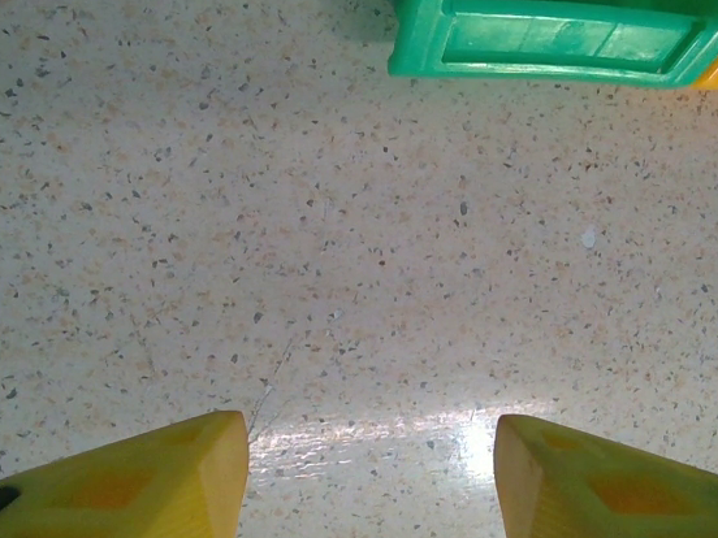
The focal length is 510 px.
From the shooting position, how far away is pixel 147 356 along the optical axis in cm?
19.4

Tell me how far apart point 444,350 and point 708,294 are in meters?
0.141

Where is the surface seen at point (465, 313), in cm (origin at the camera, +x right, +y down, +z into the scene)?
(4.6, 1.9, 22.0)

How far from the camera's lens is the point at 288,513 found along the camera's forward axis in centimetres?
21.7

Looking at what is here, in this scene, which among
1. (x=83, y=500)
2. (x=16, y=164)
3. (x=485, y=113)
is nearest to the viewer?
(x=83, y=500)

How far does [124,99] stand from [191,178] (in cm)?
3.5

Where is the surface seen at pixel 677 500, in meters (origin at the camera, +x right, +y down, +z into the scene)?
(0.040, 0.029, 0.063)

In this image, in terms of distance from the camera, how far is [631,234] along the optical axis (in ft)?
0.764

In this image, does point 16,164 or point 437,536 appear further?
point 437,536

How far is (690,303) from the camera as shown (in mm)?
247

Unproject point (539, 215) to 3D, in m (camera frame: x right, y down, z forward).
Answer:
(0.079, -0.024, 0.220)

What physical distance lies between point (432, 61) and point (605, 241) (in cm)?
12.4

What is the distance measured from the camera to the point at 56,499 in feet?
0.207

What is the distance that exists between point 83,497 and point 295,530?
6.81 inches

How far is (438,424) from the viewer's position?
22.6 cm

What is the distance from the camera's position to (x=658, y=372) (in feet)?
0.818

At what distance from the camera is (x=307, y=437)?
0.214 meters

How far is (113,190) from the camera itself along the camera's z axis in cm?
18.1

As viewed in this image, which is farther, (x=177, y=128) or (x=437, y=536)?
(x=437, y=536)

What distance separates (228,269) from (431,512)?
144 millimetres

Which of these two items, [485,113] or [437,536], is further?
[437,536]

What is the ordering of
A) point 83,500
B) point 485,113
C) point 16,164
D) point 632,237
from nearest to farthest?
point 83,500
point 16,164
point 485,113
point 632,237

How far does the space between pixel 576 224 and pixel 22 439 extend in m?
0.241
